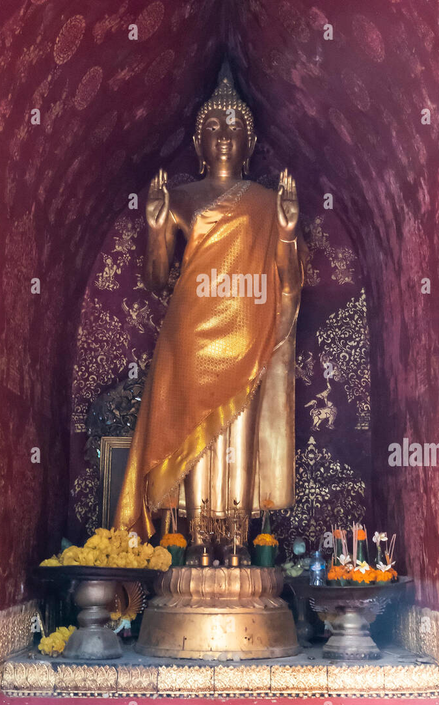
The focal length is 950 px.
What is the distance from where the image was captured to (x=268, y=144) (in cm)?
801

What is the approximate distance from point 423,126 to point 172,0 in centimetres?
200

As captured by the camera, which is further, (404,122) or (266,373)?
(266,373)

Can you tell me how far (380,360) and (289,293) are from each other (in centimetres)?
109

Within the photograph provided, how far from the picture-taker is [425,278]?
6.04 m

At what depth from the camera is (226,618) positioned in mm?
5956

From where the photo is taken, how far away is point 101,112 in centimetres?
666

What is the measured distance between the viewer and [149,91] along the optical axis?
7014 millimetres

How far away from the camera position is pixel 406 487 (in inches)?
261

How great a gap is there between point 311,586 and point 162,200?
2881 mm

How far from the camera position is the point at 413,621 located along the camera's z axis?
20.4 feet

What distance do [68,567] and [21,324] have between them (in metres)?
1.58

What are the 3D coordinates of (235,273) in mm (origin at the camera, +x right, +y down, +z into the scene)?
(111, -562, 6764)

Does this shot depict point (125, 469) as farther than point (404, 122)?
Yes

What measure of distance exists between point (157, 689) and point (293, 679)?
788mm

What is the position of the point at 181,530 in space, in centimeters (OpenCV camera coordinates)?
(-29, 134, 722)

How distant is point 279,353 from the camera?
6.96m

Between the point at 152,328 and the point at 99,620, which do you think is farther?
the point at 152,328

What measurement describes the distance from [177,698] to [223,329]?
2426 millimetres

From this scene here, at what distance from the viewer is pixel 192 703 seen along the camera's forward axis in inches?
212

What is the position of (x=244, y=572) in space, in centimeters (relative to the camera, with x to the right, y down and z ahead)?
(16, 141, 616)
